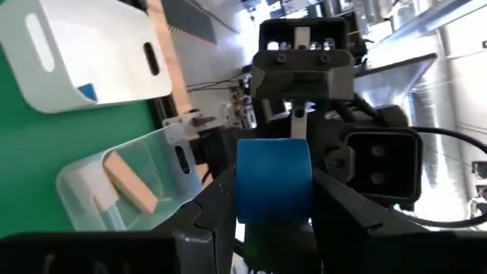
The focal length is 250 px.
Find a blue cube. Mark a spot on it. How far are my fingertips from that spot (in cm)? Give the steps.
Where the fingertips would meet: pixel (268, 182), depth ≈ 11.0 cm
Blue cube: pixel (272, 180), depth ≈ 9.5 cm
Forward = object depth − fingertip depth = 9.5 − 11.0 = -1.5 cm
Right of the fingertips ≈ 0.0 cm
Down from the fingertips ≈ -0.3 cm
Total distance = √(forward² + right² + down²) = √((-1.5)² + 0.0² + (-0.3)²) = 1.5 cm
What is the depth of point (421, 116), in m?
3.423
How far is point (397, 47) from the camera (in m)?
3.393
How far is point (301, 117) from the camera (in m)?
0.164
